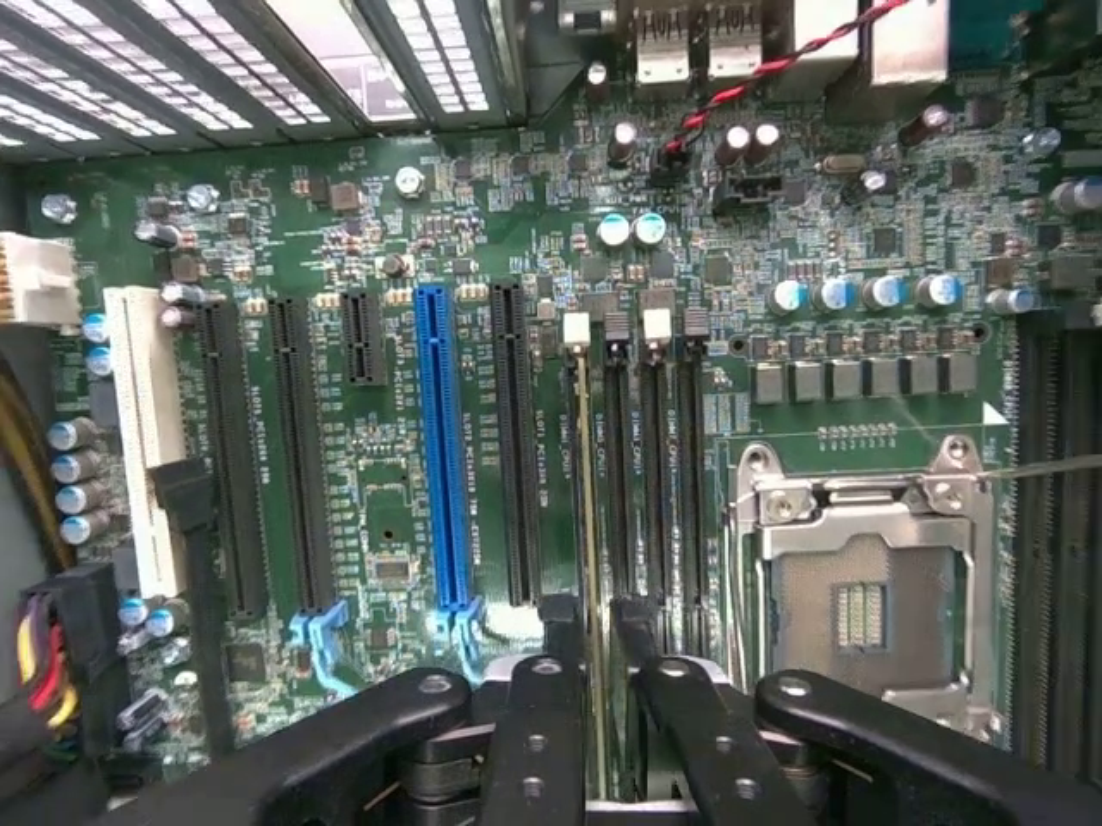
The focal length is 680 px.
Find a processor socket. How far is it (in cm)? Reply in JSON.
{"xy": [863, 575], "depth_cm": 19.2}
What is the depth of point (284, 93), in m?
0.15
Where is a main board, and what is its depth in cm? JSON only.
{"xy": [479, 374], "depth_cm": 19.3}
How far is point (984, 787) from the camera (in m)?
0.08
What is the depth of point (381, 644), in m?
0.20
